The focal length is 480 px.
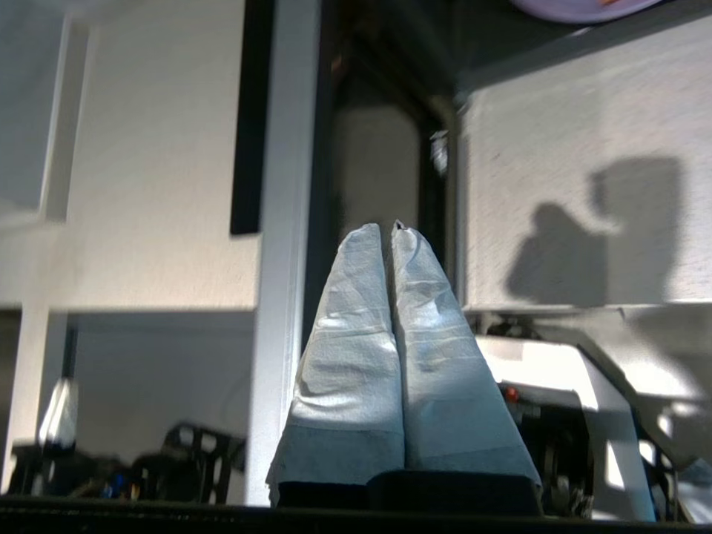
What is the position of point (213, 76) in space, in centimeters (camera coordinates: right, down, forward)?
(-23.4, -31.2, 76.9)

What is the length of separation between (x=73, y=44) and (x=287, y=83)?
3.032 ft

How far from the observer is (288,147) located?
0.27 meters

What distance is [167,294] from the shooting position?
73.9cm

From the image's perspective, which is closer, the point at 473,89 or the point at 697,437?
the point at 473,89

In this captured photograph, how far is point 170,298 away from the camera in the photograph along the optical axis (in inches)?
28.84

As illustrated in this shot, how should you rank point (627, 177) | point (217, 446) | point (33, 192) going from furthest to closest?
point (33, 192)
point (217, 446)
point (627, 177)

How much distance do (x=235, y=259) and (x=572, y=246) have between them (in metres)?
0.44

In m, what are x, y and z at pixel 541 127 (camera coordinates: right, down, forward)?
(0.185, -0.139, 0.484)

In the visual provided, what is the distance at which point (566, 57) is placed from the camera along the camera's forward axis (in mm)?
475

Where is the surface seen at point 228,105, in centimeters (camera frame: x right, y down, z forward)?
(-20.1, -25.4, 74.0)

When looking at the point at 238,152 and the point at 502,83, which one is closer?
the point at 502,83

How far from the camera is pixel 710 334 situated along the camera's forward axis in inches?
41.58

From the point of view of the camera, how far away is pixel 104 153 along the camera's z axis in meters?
0.90

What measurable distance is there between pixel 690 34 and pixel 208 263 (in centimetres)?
61.9

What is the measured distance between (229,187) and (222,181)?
0.02m

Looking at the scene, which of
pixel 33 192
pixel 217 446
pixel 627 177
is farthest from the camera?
pixel 33 192

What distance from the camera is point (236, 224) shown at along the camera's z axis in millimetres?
687

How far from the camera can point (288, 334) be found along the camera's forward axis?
251mm

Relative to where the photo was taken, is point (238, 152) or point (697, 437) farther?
point (697, 437)

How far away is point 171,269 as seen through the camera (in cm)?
74.4

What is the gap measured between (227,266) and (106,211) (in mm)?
349

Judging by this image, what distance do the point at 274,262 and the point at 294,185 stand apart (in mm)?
45
